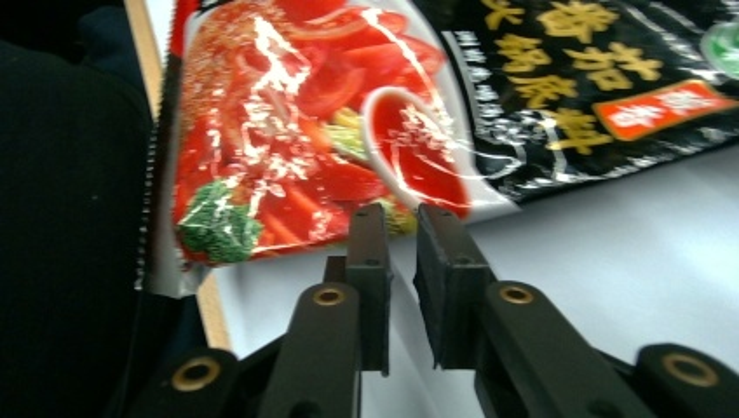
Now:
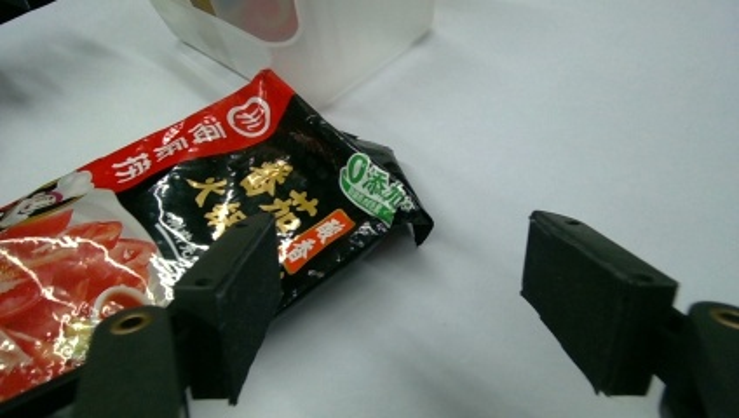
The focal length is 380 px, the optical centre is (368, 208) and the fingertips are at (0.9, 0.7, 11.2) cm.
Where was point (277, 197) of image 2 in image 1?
[594, 46]
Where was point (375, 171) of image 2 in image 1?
out of view
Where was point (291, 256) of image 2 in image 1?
[618, 120]
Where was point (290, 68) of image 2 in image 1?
out of view
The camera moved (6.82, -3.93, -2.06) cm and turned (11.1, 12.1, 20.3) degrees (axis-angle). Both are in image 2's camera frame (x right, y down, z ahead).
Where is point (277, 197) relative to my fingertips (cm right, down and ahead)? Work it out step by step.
Same point in image 1: (594, 46)
Lens distortion: small
With the camera's turn undone = (594, 46) rotated by (-11.1, -12.1, -20.3) degrees = (440, 91)
Shift in x = 440 - 277 = 163 px
Pixels from centre = 440 - 368 = 72 px
Depth = (focal length · move right - pixels from centre · move ahead) / shift = (380 · 6.82 - 72 · (-2.06)) / 163 = (2591.6 - (-148.32)) / 163 = 2739.92 / 163 = 16.8 cm
Right of the camera = (x - centre x) · depth / focal length = (277 - 368) · 16.8 / 380 = -4.0 cm
Down from the camera = (y - centre y) · depth / focal length = (197 - 208) · 16.8 / 380 = -0.5 cm
From the fingertips = (right, down, depth) - fingertips = (-4.0, -0.5, 16.8) - (0.9, 0.7, 11.2) = (-4.9, -1.2, 5.6) cm
Would the fingertips close on that exact spot? no
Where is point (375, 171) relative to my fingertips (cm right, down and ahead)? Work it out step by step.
Same point in image 1: out of view, so can't triangulate
Depth ≈ 16.1 cm
Right of the camera = (x - centre x) · depth / focal length = (375 - 368) · 16.1 / 380 = 0.3 cm
Down from the camera = (y - centre y) · depth / focal length = (171 - 208) · 16.1 / 380 = -1.6 cm
From the fingertips = (right, down, depth) - fingertips = (0.3, -1.6, 16.1) - (0.9, 0.7, 11.2) = (-0.6, -2.3, 4.9) cm
Would the fingertips close on that exact spot? no
